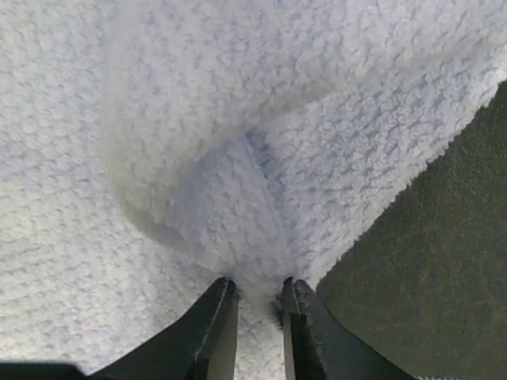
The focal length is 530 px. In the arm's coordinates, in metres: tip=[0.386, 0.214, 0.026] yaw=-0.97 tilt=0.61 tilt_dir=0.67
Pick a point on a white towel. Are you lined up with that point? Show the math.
White towel: pixel (261, 70)
Going straight down, the gripper lands at: (258, 294)
Offset right in the image ~ 0.001 m
Offset up in the image ~ 0.061 m
Image right, in the arm's axes = (cos(yaw), sin(yaw)) = (cos(-0.97), sin(-0.97)) = (0.565, -0.825)
Image up, in the arm's axes = (-sin(yaw), cos(yaw)) = (0.825, 0.565)
Move = offset right * image right + offset up * image up = 0.001 * (0.565, -0.825) + 0.061 * (0.825, 0.565) = (0.051, 0.034) m
Goal = tip + move = (0.386, 0.214) + (0.051, 0.034) = (0.437, 0.248) m
Length of the move = sqrt(0.051**2 + 0.034**2) = 0.061 m
Lined up (within 0.02 m)? 0.061 >= 0.02, so no
